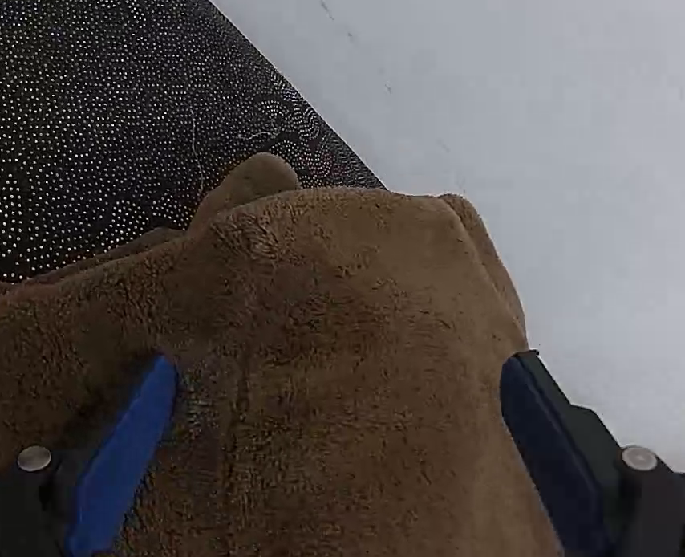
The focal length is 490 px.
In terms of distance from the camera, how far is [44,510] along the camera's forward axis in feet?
0.199

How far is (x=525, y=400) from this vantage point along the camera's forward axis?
101mm

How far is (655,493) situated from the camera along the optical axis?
65 mm

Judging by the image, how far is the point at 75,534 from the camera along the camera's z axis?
61 millimetres
